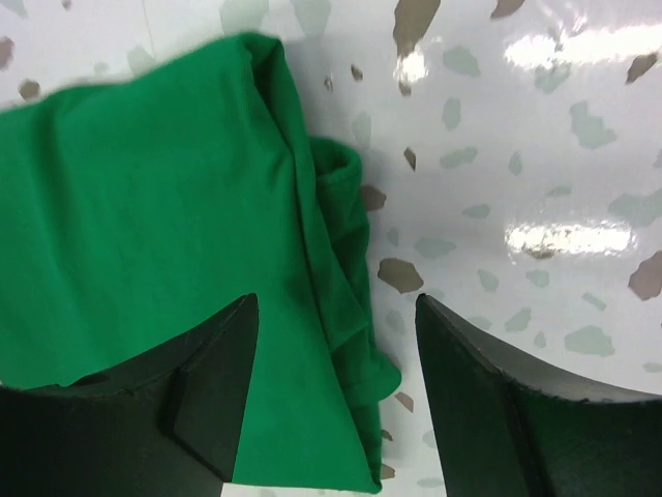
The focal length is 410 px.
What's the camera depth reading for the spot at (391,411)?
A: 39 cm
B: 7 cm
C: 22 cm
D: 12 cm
C
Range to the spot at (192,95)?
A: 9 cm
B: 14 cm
B
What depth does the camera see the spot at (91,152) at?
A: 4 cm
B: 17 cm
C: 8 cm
B
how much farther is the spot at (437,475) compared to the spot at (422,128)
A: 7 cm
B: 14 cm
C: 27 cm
A
